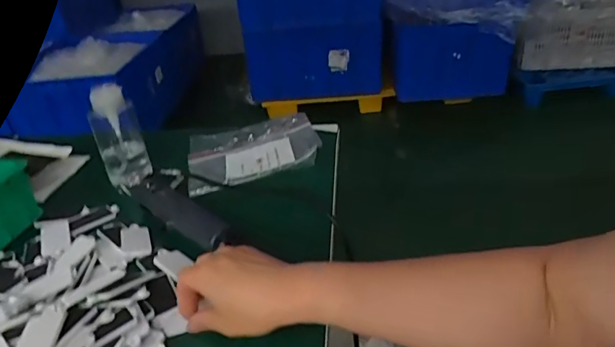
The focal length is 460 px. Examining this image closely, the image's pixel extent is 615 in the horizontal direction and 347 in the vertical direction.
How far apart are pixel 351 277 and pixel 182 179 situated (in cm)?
33.9

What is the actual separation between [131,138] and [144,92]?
1.304 metres

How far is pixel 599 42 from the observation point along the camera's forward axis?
2367mm

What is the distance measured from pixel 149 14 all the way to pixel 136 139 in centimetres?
192.2

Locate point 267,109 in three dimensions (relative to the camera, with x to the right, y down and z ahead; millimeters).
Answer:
(-203, -323, 2343)

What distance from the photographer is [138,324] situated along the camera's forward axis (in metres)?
0.411

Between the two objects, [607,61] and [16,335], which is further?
[607,61]

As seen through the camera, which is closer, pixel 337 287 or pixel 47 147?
pixel 337 287

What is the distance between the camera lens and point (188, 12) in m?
2.426

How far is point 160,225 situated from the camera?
21.68 inches

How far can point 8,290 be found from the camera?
18.39 inches

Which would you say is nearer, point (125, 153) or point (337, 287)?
point (337, 287)

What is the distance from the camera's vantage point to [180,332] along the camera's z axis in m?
0.433

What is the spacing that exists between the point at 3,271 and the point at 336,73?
1.903 metres

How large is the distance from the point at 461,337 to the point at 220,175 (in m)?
0.397

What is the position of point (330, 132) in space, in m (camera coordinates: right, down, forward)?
(0.037, -0.066, 0.752)

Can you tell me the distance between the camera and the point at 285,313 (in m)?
0.373

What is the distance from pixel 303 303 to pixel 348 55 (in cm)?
189.7

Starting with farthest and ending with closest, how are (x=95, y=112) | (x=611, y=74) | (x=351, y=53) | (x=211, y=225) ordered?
(x=611, y=74)
(x=351, y=53)
(x=95, y=112)
(x=211, y=225)

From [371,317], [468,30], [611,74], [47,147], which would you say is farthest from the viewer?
[611,74]

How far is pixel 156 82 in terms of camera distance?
2141 mm

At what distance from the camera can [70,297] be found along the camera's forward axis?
0.453 meters

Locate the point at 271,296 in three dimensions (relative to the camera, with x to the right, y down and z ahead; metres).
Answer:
(-0.030, 0.099, 0.376)
